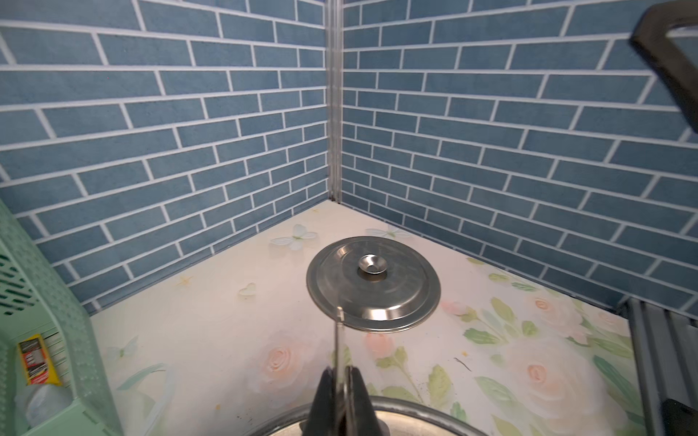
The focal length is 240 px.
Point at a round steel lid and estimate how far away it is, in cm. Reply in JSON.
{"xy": [369, 274], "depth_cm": 46.9}
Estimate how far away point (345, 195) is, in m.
0.788
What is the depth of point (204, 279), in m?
0.481
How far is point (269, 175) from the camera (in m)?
0.612
